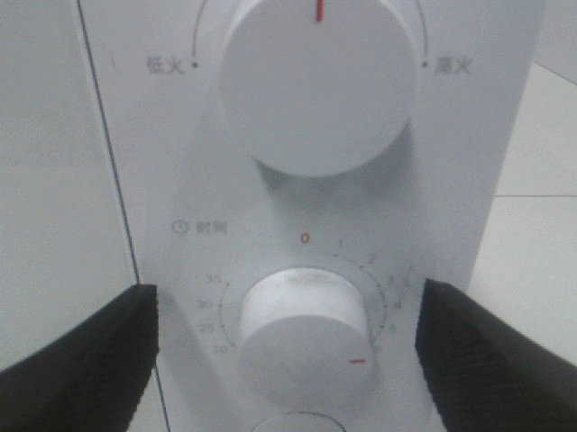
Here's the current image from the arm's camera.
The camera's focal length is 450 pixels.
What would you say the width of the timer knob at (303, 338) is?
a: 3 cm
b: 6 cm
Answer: a
